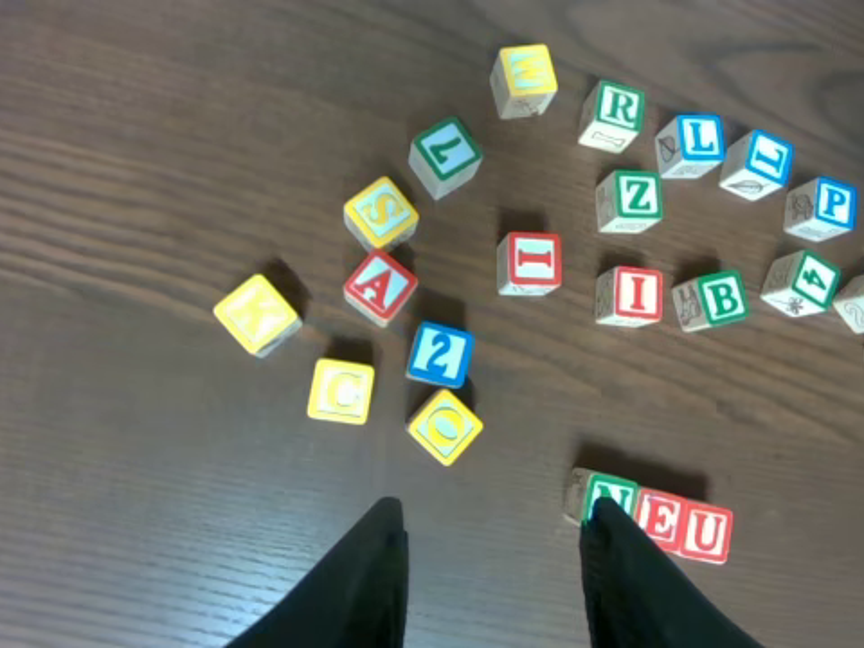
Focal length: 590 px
The direct distance between the yellow cube located at <443, 429> and the block located at <260, 317> works out to 109 mm.
A grasp on the block located at <260, 317> requires a jaw opening of about 30 mm.
The width of the yellow cube located at <443, 429> is 31 mm.
